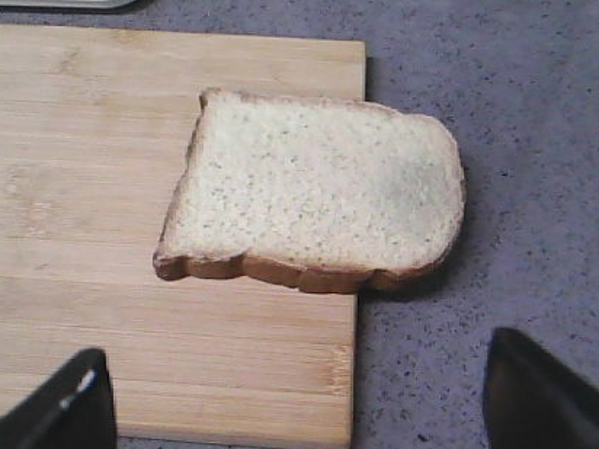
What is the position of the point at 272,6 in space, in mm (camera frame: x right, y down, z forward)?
(-18, -143, 464)

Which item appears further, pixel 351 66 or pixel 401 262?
pixel 351 66

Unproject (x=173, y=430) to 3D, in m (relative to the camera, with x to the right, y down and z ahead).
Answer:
(-0.051, 0.084, 0.297)

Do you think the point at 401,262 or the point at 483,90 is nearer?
the point at 401,262

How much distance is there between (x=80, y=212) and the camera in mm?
355

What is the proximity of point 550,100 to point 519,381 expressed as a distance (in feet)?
1.140

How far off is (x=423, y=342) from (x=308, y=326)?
0.180 feet

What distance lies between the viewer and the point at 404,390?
12.54 inches

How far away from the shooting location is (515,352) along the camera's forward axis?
10.5 centimetres

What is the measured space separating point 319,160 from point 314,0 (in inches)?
6.53

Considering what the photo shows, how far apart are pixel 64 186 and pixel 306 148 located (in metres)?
0.125

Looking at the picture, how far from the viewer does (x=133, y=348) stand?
1.033 feet

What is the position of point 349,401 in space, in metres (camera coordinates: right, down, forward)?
(0.021, 0.073, 0.300)

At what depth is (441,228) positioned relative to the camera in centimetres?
32.8

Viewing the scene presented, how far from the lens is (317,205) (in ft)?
1.098

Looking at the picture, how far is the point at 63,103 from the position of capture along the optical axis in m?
0.396

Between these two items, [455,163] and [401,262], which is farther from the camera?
[455,163]

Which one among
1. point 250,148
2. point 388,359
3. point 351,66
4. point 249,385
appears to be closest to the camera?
point 249,385

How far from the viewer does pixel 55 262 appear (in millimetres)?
339

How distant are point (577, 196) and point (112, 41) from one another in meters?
0.277

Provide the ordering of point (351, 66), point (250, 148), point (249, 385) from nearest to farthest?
point (249, 385) → point (250, 148) → point (351, 66)

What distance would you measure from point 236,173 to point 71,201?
0.086 metres

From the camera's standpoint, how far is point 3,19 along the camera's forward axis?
1.506 feet
